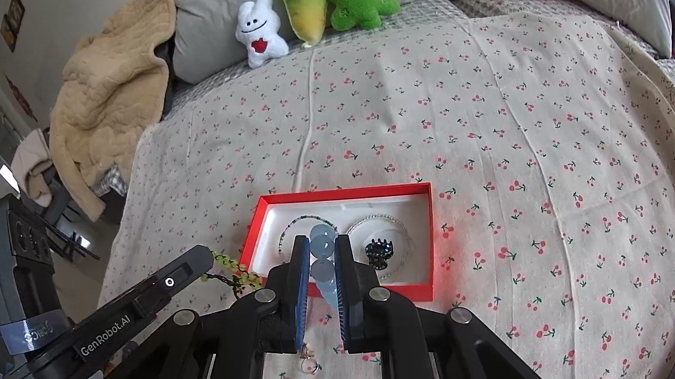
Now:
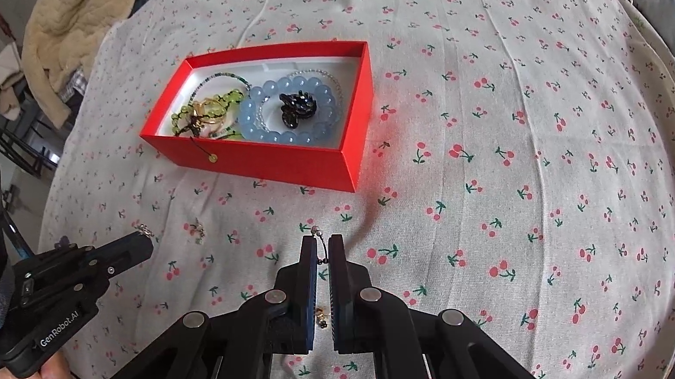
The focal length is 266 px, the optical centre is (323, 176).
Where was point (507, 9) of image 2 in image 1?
[522, 94]
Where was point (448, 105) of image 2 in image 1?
[492, 213]
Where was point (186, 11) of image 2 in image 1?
[228, 126]
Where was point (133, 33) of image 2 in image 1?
[173, 143]
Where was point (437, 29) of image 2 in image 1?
[472, 138]
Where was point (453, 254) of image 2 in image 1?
[509, 330]
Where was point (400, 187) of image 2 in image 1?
[467, 291]
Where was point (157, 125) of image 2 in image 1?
[248, 261]
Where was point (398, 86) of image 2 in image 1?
[451, 204]
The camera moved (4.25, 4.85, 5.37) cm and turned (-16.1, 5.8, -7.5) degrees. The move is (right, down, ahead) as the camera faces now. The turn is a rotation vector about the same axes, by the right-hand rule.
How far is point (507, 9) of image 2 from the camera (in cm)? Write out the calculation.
In image 1: (522, 94)
Lens distortion: too large to triangulate
Depth ≈ 21.9 cm
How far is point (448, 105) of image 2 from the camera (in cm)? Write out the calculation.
In image 1: (492, 213)
Lens distortion: too large to triangulate
Depth ≈ 18.9 cm
